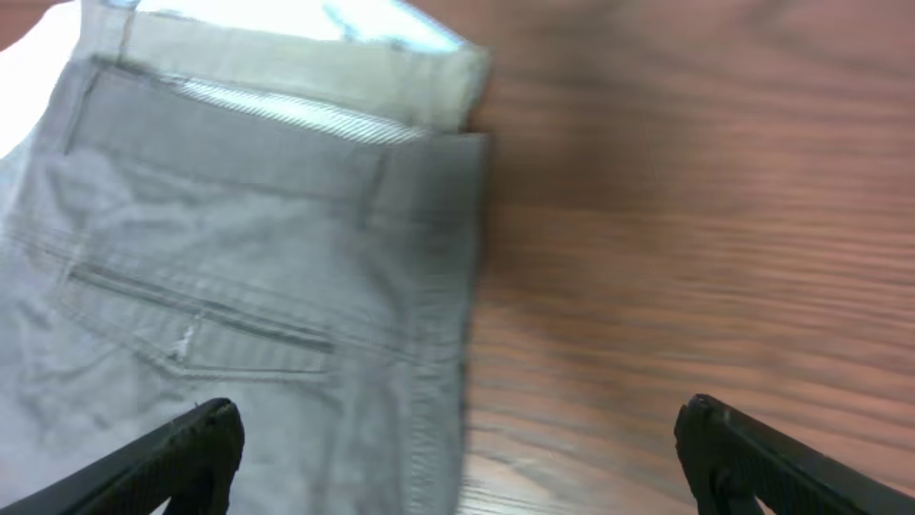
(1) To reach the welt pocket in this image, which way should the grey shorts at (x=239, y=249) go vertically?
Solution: down
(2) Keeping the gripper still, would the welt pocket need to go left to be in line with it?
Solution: nope
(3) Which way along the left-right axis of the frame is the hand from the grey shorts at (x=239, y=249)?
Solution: right
